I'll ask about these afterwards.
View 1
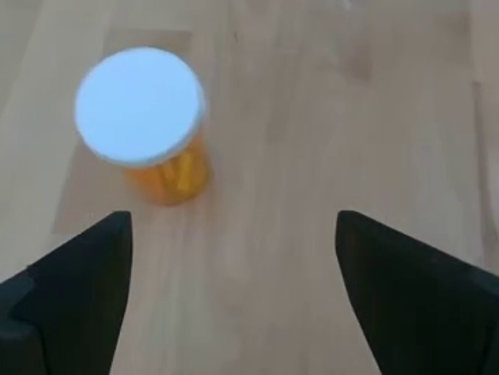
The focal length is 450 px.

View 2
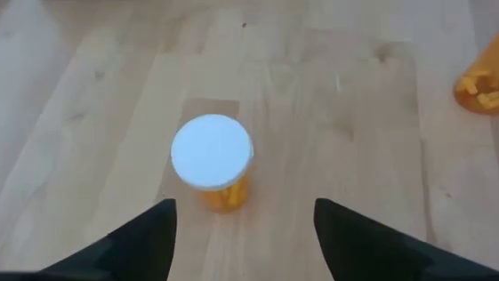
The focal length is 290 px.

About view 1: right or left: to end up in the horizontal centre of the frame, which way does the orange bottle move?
right
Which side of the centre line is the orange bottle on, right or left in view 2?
right
